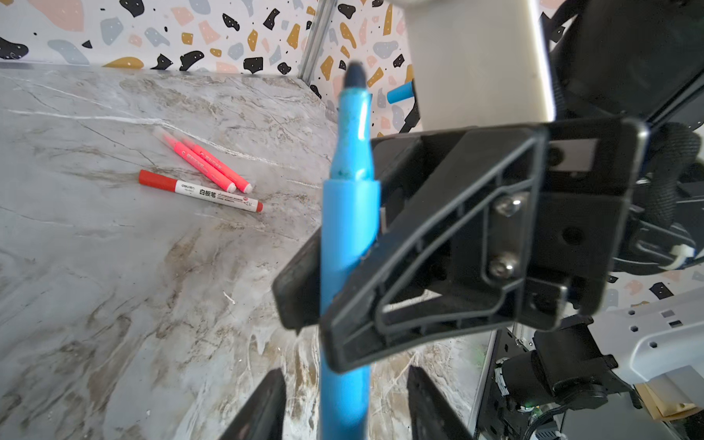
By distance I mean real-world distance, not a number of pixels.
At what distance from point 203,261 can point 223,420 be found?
15.5cm

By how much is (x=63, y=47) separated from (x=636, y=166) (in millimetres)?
638

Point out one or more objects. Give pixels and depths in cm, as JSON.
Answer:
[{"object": "blue pen", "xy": [348, 233], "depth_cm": 6.9}]

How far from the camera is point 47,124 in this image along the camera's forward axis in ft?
1.023

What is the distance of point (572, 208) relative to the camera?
0.291 ft

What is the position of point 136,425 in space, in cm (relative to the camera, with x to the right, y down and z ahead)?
(-16.9, 15.0, 19.5)

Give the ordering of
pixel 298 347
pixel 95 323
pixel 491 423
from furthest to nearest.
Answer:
pixel 491 423 → pixel 298 347 → pixel 95 323

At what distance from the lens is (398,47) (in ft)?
2.070

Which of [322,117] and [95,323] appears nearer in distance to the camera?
[95,323]

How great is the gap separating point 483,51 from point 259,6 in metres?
0.636

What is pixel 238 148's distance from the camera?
445 mm

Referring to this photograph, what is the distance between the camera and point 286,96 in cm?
63.1

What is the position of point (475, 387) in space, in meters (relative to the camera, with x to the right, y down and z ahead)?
(0.180, 0.230, 0.373)

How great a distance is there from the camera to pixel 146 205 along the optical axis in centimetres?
30.8

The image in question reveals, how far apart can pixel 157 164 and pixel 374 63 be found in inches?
21.26

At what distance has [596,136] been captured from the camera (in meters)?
0.085

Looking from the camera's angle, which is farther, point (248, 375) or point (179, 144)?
point (179, 144)

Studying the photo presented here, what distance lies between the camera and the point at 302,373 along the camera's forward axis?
0.904 ft
